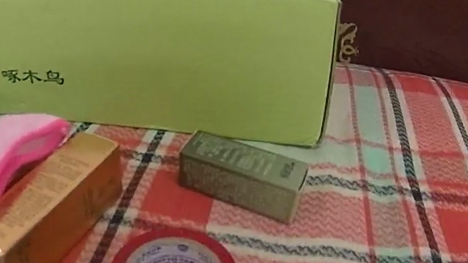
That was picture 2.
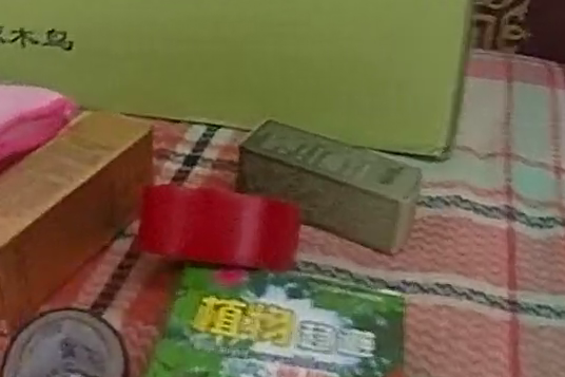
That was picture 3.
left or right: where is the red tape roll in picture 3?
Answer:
Left.
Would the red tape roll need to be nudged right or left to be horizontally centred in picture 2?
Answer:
Right.
